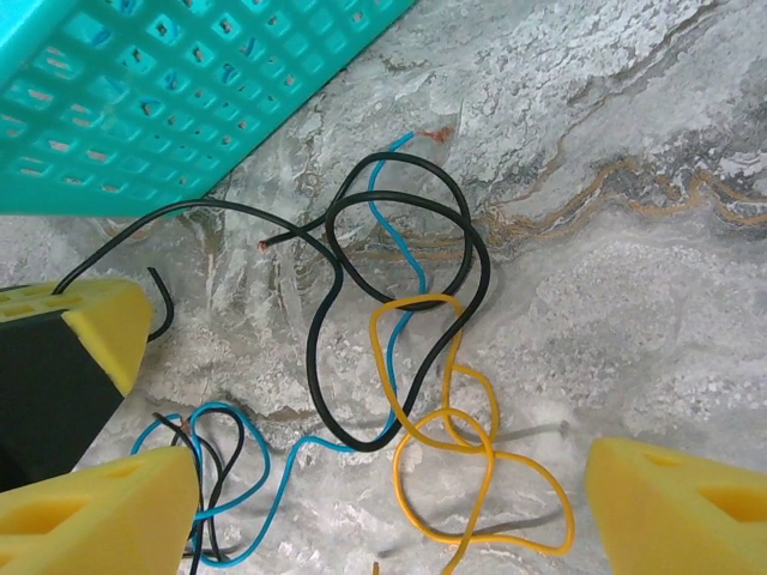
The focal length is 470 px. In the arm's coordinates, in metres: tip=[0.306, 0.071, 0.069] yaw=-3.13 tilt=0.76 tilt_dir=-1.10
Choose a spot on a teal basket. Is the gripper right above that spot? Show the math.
Teal basket: at (179, 84)
Where the gripper would land: (458, 439)
Error right in the image ≈ -0.060 m
Error up in the image ≈ 0.100 m
Image right, in the arm's axes = (cos(yaw), sin(yaw)) = (cos(-3.13), sin(-3.13)) = (-1.000, -0.012)
Image up, in the arm's axes = (-sin(yaw), cos(yaw)) = (0.012, -1.000)
Move = error right × image right + error up × image up = -0.060 × (-1.000, -0.012) + 0.100 × (0.012, -1.000) = (0.061, -0.099) m
Goal = tip + move = (0.306, 0.071) + (0.061, -0.099) = (0.367, -0.028) m
Distance to move = √(0.061² + (-0.099)²) = 0.116 m
Lined up (within 0.02 m)? 0.116 ≥ 0.02, so no
